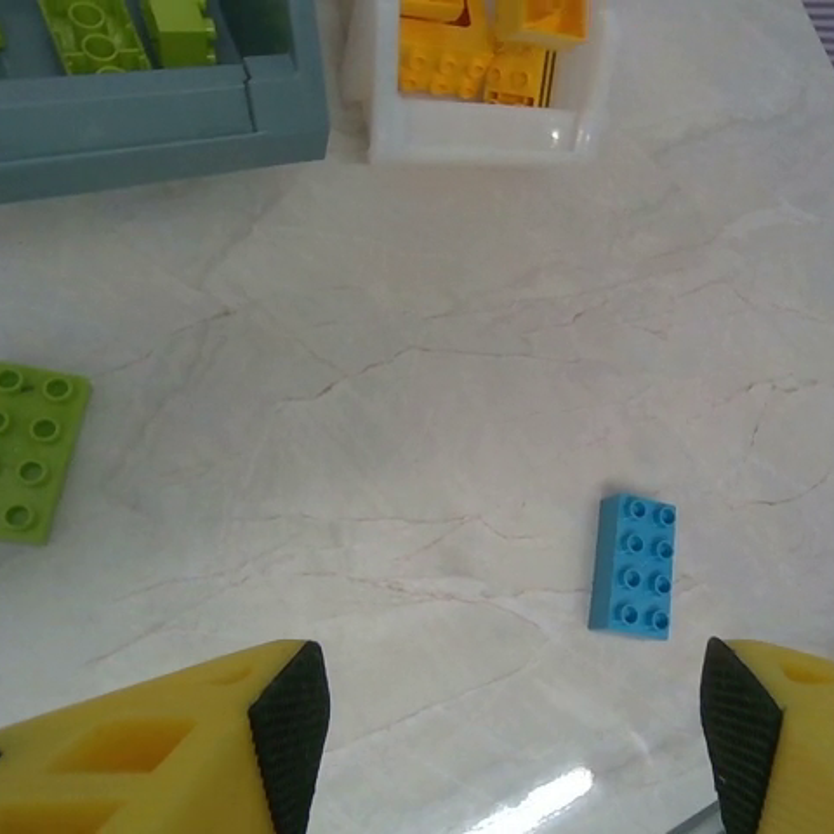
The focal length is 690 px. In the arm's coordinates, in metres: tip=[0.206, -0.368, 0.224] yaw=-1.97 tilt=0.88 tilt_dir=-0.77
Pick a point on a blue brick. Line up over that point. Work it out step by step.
Blue brick: at (636, 563)
Spot straight below the gripper: (305, 673)
Offset right in the image ≈ 0.140 m
Offset up in the image ≈ 0.047 m
Image right, in the arm's axes = (cos(yaw), sin(yaw)) = (cos(-1.97), sin(-1.97)) = (-0.389, -0.921)
Image up, in the arm's axes = (-sin(yaw), cos(yaw)) = (0.921, -0.389)
Move = offset right × image right + offset up × image up = 0.140 × (-0.389, -0.921) + 0.047 × (0.921, -0.389) = (-0.011, -0.147) m
New position = tip + move = (0.206, -0.368) + (-0.011, -0.147) = (0.195, -0.515) m
Distance to move = √((-0.011)² + (-0.147)²) = 0.147 m
Lined up to begin with (within 0.02 m)? 0.147 ≥ 0.02, so no
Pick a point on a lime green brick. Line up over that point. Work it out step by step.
Lime green brick: at (16, 449)
Spot straight below the gripper: (305, 673)
Offset right in the image ≈ -0.110 m
Offset up in the image ≈ 0.076 m
Image right, in the arm's axes = (cos(yaw), sin(yaw)) = (cos(-1.97), sin(-1.97)) = (-0.389, -0.921)
Image up, in the arm's axes = (-sin(yaw), cos(yaw)) = (0.921, -0.389)
Move = offset right × image right + offset up × image up = -0.110 × (-0.389, -0.921) + 0.076 × (0.921, -0.389) = (0.113, 0.072) m
New position = tip + move = (0.206, -0.368) + (0.113, 0.072) = (0.319, -0.296) m
Distance to move = √(0.113² + 0.072²) = 0.134 m
Lined up to begin with (within 0.02 m)? 0.134 ≥ 0.02, so no
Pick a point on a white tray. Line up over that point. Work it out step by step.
White tray: at (487, 138)
Spot straight below the gripper: (305, 673)
Offset right in the image ≈ 0.056 m
Offset up in the image ≈ 0.243 m
Image right, in the arm's axes = (cos(yaw), sin(yaw)) = (cos(-1.97), sin(-1.97)) = (-0.389, -0.921)
Image up, in the arm's axes = (-sin(yaw), cos(yaw)) = (0.921, -0.389)
Move = offset right × image right + offset up × image up = 0.056 × (-0.389, -0.921) + 0.243 × (0.921, -0.389) = (0.202, -0.146) m
New position = tip + move = (0.206, -0.368) + (0.202, -0.146) = (0.408, -0.514) m
Distance to move = √(0.202² + (-0.146)²) = 0.249 m
Lined up to begin with (within 0.02 m)? 0.249 ≥ 0.02, so no
